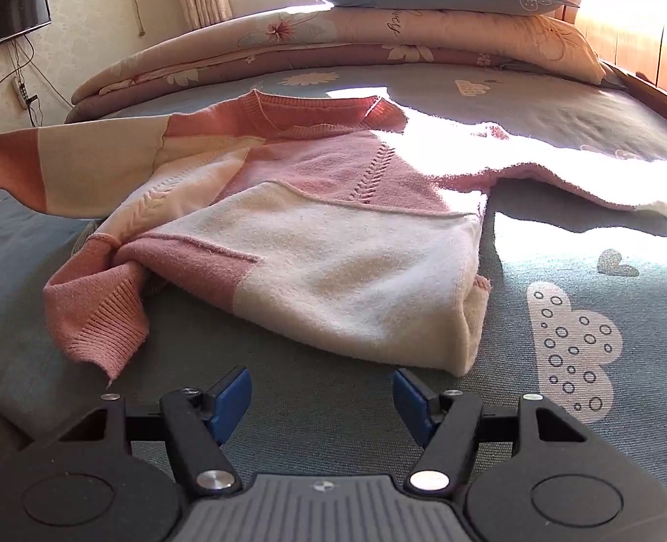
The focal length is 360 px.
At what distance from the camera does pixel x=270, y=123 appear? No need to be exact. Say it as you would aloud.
four hundred eighty-one millimetres
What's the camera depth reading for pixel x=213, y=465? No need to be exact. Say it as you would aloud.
fifty-eight millimetres
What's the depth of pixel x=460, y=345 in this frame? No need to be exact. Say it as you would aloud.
one hundred seventy-three millimetres
